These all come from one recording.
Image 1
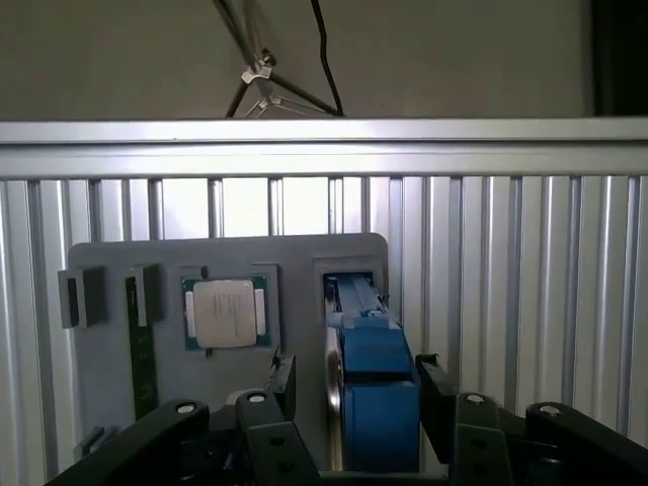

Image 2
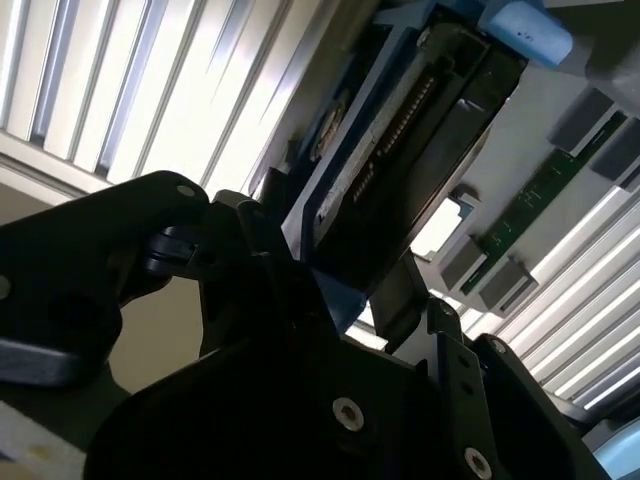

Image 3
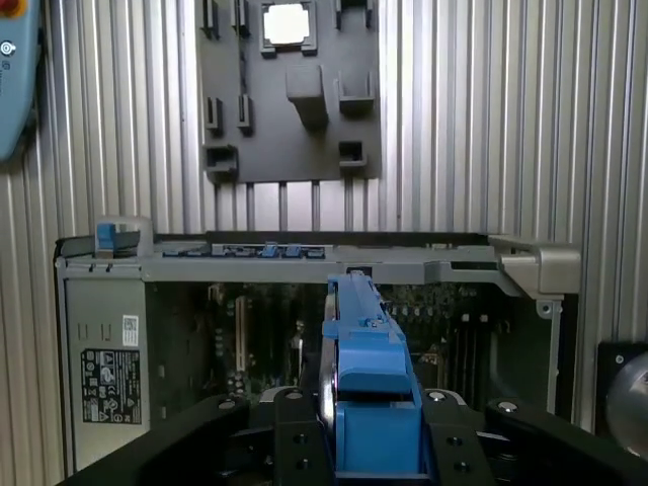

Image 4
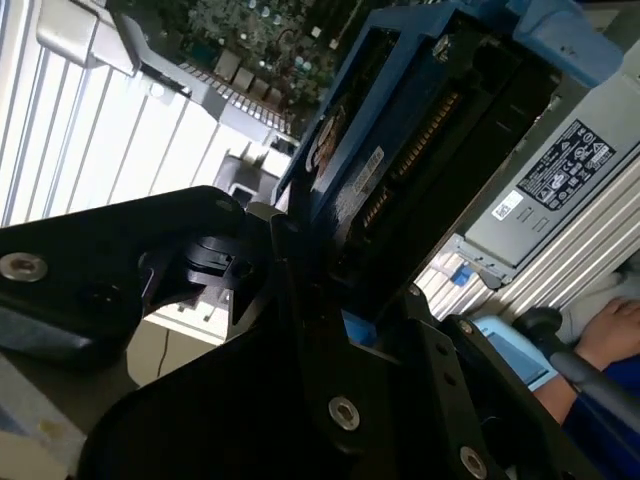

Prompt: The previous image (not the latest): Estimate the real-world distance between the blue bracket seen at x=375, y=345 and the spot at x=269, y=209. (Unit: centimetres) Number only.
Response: 37.5

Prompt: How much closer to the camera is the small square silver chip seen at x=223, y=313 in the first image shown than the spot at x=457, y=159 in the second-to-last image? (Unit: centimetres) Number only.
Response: 21.8

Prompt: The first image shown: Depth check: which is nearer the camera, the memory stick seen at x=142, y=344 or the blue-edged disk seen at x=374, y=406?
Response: blue-edged disk

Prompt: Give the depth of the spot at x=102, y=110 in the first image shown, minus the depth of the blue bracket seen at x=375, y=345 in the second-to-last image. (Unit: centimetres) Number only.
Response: 93.6

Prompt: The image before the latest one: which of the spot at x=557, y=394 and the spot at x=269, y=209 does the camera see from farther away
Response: spot at x=269, y=209

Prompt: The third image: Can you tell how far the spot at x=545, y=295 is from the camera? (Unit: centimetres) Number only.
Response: 30.9

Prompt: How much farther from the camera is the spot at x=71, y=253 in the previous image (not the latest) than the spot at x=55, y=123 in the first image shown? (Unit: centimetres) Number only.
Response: 6.7

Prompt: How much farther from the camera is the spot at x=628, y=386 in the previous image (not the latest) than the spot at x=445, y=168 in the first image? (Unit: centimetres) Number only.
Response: 19.4

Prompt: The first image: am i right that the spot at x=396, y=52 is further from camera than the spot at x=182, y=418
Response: yes

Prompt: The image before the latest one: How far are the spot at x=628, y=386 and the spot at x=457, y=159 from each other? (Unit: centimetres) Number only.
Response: 32.8

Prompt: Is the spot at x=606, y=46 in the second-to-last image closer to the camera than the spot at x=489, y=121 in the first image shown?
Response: no

